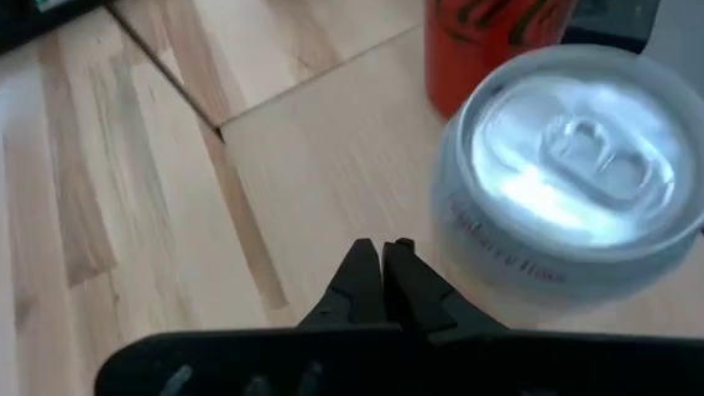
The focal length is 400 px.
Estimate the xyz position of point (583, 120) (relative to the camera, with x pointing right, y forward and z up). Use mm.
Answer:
(74, 128, 25)

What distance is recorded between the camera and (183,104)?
0.34 meters

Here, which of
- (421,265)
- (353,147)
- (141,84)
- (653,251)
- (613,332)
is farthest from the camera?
(141,84)

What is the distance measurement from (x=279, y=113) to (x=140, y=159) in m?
0.14

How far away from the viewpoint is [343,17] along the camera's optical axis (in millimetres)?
351

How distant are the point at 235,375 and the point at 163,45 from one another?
415 mm

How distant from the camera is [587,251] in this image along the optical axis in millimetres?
115

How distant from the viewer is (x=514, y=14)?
0.16 metres

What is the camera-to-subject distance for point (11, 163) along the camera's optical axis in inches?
13.84

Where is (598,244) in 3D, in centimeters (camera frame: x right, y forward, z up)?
(7.0, 11.6, -1.3)

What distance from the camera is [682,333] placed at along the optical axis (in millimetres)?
180

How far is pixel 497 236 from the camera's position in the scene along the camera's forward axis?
0.12 m

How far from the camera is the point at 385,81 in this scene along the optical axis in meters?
0.26

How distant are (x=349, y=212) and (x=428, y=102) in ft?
0.28

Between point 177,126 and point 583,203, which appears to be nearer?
point 583,203

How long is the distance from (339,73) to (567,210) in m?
0.19

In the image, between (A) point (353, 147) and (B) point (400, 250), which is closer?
(B) point (400, 250)

